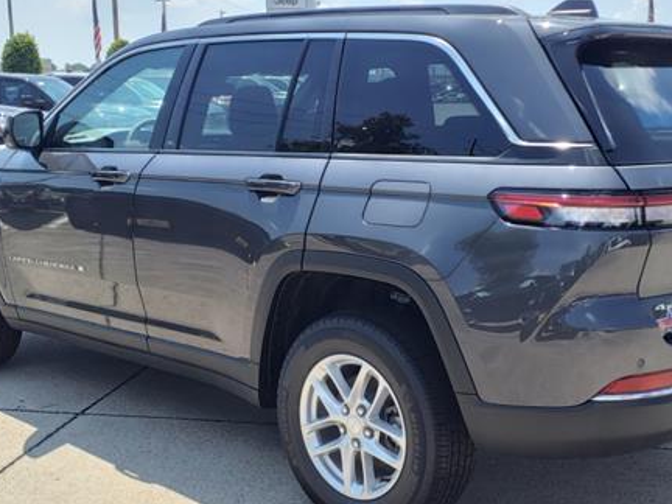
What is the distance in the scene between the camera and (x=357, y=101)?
10.7ft

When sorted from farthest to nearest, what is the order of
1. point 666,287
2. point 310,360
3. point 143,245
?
1. point 143,245
2. point 310,360
3. point 666,287

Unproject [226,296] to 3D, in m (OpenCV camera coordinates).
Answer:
(-0.45, 0.18, 3.62)

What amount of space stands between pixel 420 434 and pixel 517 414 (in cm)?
37

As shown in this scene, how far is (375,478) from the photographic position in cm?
320

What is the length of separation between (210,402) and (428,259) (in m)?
2.25

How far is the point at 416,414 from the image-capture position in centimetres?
292

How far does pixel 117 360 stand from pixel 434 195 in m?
3.22

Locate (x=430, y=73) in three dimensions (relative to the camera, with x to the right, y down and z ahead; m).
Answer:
(0.33, -0.61, 3.04)

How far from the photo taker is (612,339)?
256cm

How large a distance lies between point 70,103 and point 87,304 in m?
1.02

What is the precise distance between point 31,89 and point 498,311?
49.6ft

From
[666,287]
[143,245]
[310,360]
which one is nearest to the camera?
[666,287]

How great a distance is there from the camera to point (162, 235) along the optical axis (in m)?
3.85

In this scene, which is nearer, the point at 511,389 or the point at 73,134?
the point at 511,389

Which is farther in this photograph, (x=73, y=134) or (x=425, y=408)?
(x=73, y=134)

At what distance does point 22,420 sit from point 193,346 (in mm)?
1238

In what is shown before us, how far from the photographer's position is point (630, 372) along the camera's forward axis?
2599 millimetres

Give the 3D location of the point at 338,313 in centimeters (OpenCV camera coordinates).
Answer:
(1, 23, 323)

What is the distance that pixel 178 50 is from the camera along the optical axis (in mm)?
4065

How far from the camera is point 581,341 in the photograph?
2.57 m

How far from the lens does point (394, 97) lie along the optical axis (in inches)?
124
